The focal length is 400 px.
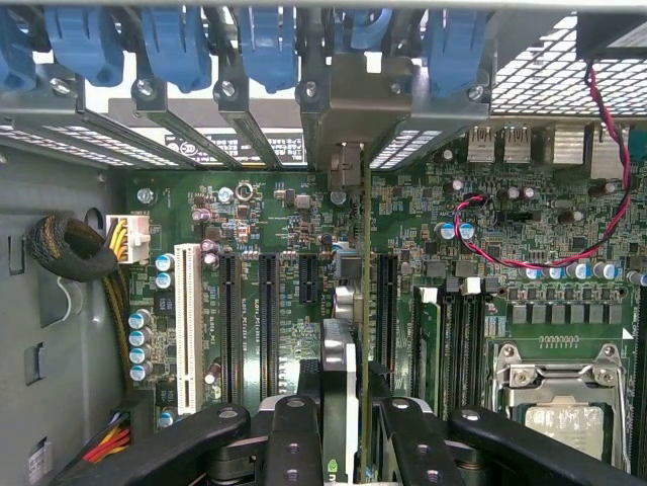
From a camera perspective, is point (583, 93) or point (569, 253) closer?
point (583, 93)

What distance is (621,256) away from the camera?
0.21 meters

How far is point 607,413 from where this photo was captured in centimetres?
21.2

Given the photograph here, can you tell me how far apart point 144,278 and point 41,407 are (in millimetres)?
72

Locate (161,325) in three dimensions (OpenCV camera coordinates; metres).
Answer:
(-0.084, 0.041, 0.207)

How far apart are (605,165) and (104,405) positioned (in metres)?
0.27

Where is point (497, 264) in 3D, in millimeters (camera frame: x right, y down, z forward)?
(93, 9, 211)

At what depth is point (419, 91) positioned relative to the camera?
0.10 metres

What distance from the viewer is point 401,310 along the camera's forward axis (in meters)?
0.21

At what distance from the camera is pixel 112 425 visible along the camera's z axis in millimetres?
185

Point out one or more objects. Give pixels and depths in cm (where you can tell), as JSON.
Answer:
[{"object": "gpu", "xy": [340, 349]}, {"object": "green motherboard", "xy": [253, 201], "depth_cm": 20.7}]

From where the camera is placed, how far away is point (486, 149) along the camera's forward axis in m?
0.19

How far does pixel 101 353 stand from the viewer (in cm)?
19.5

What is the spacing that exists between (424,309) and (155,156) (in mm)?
145

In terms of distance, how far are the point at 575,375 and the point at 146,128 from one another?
0.24m

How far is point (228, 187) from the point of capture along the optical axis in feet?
0.68

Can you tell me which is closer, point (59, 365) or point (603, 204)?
point (59, 365)

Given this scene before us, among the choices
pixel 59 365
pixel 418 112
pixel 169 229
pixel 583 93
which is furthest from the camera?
pixel 169 229
